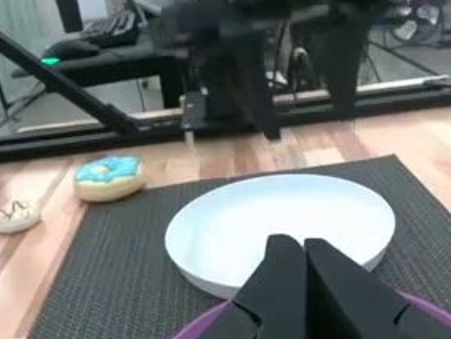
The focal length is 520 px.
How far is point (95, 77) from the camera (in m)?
1.10
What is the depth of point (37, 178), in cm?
67.3
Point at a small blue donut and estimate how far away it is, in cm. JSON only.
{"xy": [107, 170], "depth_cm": 59.7}
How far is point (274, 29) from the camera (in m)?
0.33
